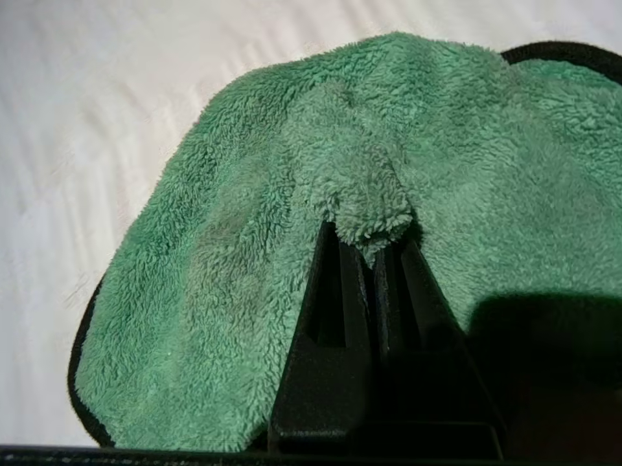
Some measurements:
1. Depth estimate for the point at (29, 42), please. Use cm. Tell me briefly.
23.3 centimetres, roughly.
2. Which is closer: the point at (249, 217), the point at (94, 131)? Tell me briefly.
The point at (249, 217) sits closer.
3. The point at (113, 357) — depth? Use cm. Tell me briefly.
The camera is 14.7 centimetres from the point at (113, 357).
4. The point at (302, 101) vs the point at (54, 228), which is nearer the lens? Tell me briefly.
I'd say the point at (302, 101).
5. Could you check if the point at (164, 124) is closer to the camera than 30 centimetres?
Yes.
6. how far is it the point at (54, 228) to the point at (29, 42)
Use cm. Tell me briefly.
Approximately 11.6 centimetres.
